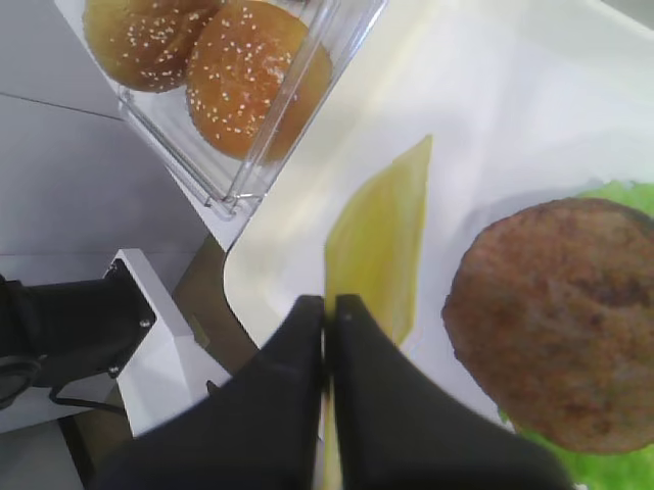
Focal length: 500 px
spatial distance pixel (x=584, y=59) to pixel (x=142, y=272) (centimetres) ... 41.3
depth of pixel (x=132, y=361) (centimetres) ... 48.1
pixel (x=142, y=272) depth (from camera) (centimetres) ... 48.6
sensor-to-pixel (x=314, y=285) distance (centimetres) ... 30.0
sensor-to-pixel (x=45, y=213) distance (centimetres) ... 111.9
